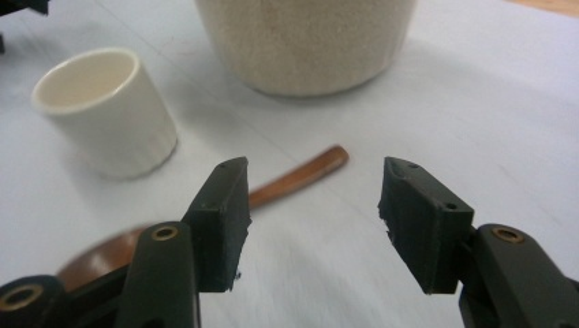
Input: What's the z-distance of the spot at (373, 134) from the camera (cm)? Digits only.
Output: 21.8
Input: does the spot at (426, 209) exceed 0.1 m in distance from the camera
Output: No.
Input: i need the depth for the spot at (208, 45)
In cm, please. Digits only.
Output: 32.0
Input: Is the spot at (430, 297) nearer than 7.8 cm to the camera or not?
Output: No.
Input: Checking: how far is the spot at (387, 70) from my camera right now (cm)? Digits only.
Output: 26.1
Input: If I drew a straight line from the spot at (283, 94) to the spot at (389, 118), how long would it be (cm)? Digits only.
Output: 9.0
